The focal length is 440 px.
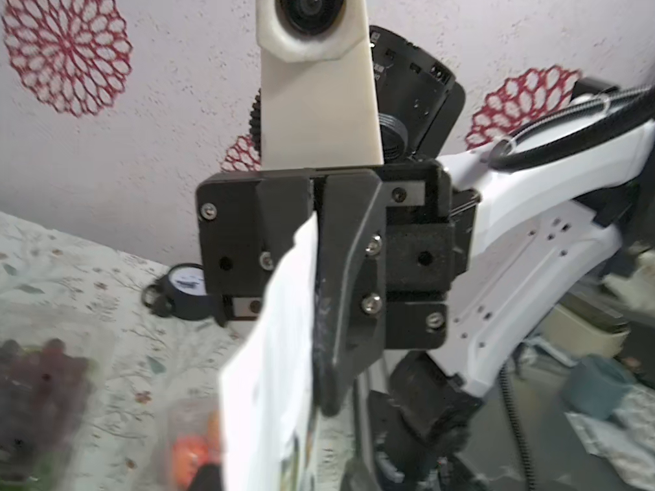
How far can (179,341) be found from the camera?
22.59 inches

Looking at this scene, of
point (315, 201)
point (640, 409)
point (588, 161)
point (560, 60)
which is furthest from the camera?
point (640, 409)

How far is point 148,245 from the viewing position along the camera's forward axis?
767 mm

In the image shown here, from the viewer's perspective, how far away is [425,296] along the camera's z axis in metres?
0.174

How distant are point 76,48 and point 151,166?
7.81 inches

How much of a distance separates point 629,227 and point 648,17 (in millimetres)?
397

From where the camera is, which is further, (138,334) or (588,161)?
(138,334)

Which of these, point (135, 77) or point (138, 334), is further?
point (135, 77)

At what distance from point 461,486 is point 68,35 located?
2.561 ft

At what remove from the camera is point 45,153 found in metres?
0.699

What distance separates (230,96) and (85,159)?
273 millimetres

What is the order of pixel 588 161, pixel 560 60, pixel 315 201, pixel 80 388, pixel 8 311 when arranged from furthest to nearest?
pixel 560 60
pixel 8 311
pixel 80 388
pixel 588 161
pixel 315 201

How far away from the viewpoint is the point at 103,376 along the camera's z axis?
0.486 m

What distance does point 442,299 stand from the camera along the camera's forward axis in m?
0.175

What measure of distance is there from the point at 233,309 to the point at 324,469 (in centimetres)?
36.5

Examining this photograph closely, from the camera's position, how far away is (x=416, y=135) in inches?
8.96

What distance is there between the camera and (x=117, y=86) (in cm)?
65.7

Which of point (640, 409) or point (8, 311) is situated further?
point (640, 409)

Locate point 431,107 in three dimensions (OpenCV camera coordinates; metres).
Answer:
(0.052, -0.066, 0.225)

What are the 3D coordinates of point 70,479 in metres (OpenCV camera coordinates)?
(-0.237, 0.201, 0.384)

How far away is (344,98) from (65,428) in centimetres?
35.8

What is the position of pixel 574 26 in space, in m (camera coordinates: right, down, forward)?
(0.336, -0.282, 0.619)

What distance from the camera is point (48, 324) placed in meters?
0.519
